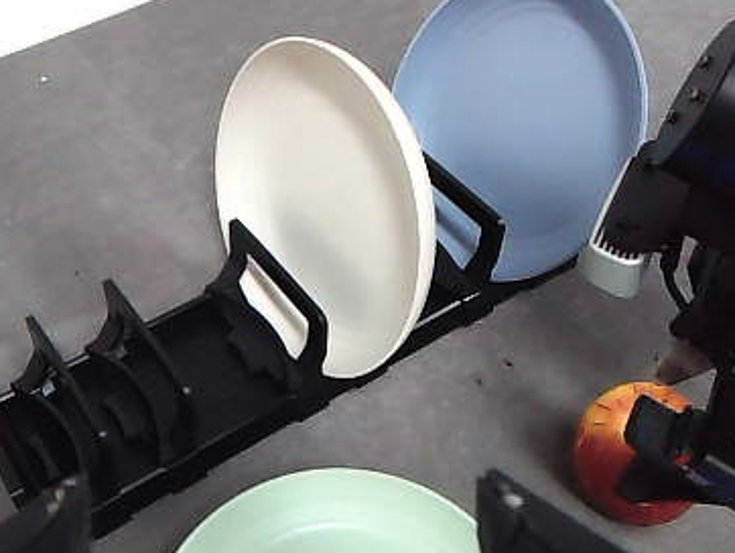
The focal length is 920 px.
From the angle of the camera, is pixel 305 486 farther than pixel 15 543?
Yes

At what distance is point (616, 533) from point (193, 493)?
243 millimetres

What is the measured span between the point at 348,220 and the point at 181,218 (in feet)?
0.637

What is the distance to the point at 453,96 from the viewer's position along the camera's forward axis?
2.128ft

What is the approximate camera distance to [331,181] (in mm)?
553

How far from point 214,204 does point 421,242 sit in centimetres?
27.1

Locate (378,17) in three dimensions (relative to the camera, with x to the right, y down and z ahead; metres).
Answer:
(0.009, -0.238, 0.864)

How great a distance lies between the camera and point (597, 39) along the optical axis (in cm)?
57.8

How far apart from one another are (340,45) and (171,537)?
48.5 cm

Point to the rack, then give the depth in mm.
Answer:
[151,419], 542 mm

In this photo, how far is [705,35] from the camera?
2.754 ft

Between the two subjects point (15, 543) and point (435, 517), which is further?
point (435, 517)

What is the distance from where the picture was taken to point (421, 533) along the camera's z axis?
1.673 feet

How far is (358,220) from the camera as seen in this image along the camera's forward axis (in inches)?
21.26

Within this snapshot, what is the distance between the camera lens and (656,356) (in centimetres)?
60.9

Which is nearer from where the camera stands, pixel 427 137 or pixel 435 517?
pixel 435 517

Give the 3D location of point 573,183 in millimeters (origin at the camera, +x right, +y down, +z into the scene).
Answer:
(128, -57, 595)

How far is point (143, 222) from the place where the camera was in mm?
688
